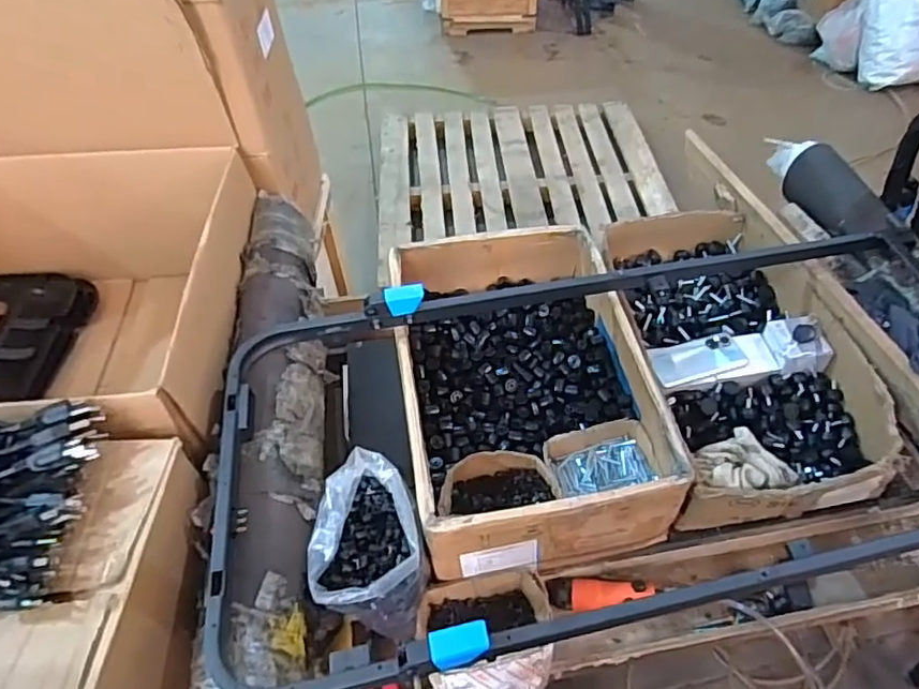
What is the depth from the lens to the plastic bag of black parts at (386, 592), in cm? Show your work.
Opposite edges: (366, 449), (367, 628)
Physical size parallel to the image plane ≈ 23.1 cm
Size in the image = √((367 - 366)² + (628 - 449)²) = 179 px
Focal length ≈ 640 px
Distance from the camera = focal length × physical size / size in the image = 640 × 23.1 / 179 = 82.6 cm
